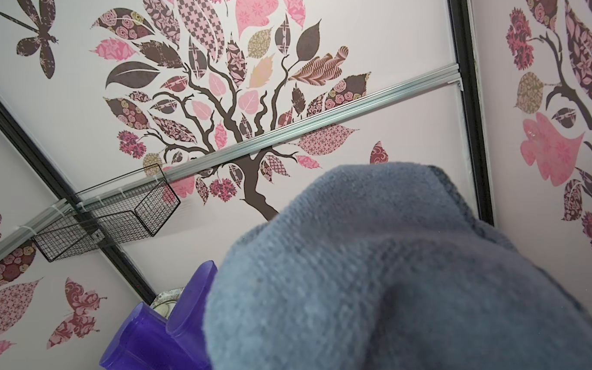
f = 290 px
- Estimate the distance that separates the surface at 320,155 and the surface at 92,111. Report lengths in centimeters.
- Approx. 65.9 cm.
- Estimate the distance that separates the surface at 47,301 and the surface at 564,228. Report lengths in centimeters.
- Approx. 127.1 cm.
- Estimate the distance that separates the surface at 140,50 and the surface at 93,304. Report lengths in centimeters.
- Approx. 78.1 cm.
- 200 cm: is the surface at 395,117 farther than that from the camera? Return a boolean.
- False
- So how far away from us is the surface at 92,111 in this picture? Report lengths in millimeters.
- Approx. 871 mm.
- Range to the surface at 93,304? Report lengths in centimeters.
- Approx. 103.5 cm.
